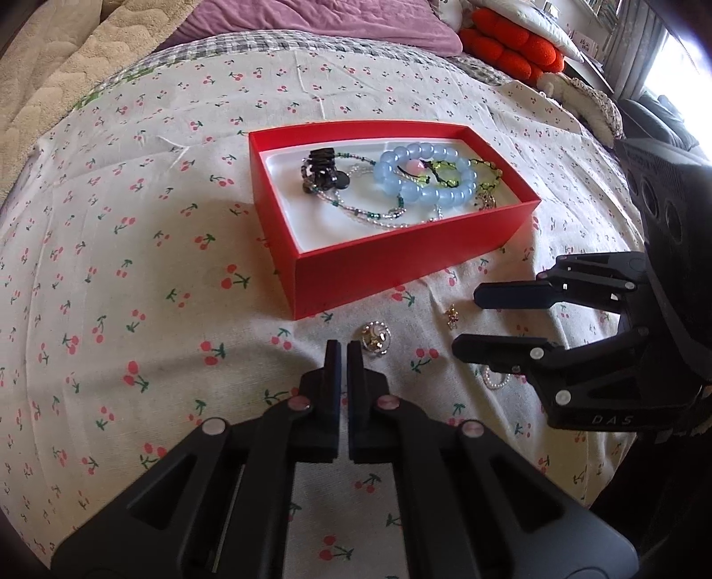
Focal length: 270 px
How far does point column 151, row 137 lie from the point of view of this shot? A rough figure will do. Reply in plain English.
Along the camera's viewing axis, point column 151, row 137 is 18 centimeters out.
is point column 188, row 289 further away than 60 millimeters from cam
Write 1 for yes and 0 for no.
1
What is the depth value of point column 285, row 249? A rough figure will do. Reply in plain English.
Point column 285, row 249 lies at roughly 11 centimeters from the camera.
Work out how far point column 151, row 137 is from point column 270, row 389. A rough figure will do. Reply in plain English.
As the crow flies, point column 151, row 137 to point column 270, row 389 is 24 centimeters.
